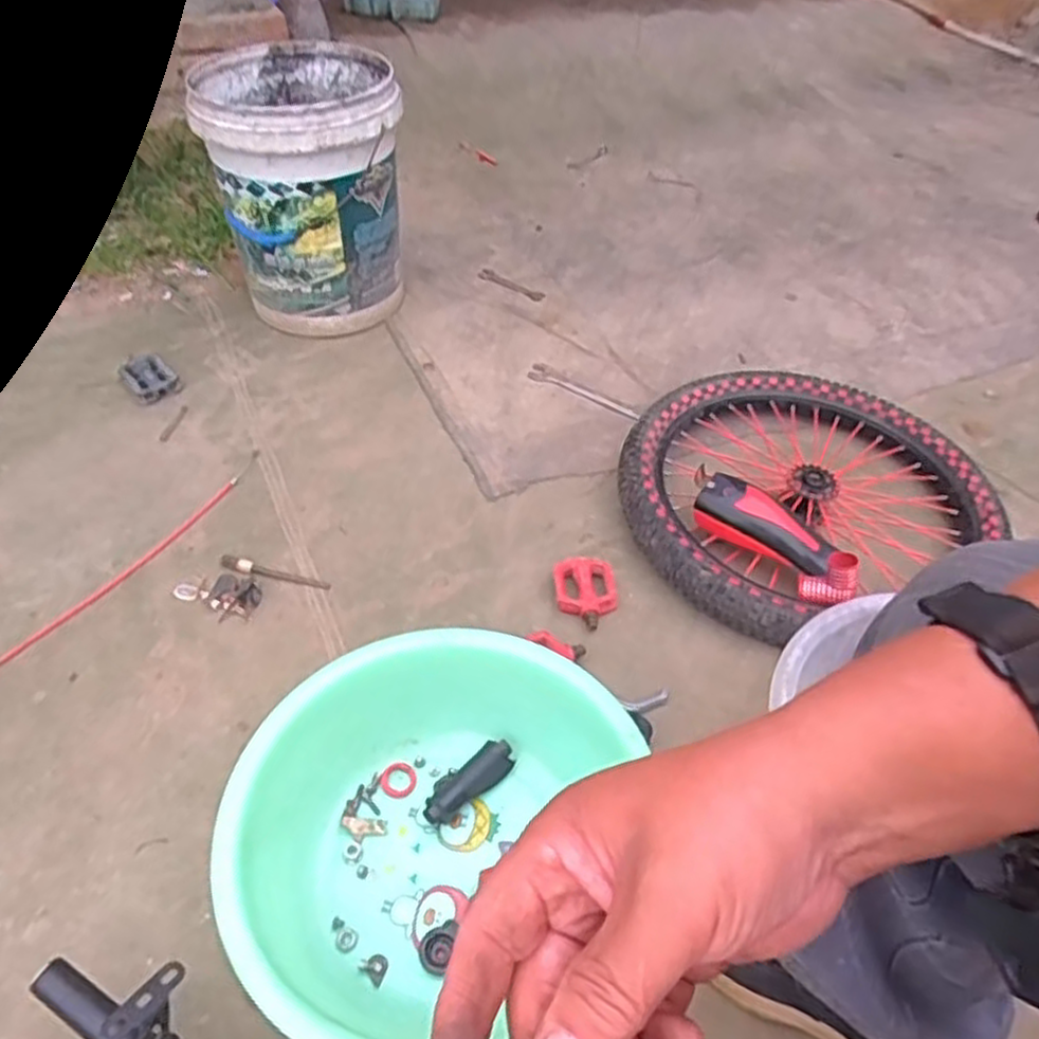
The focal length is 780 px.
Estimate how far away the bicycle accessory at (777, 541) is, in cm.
96.1
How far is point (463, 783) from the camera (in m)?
0.760
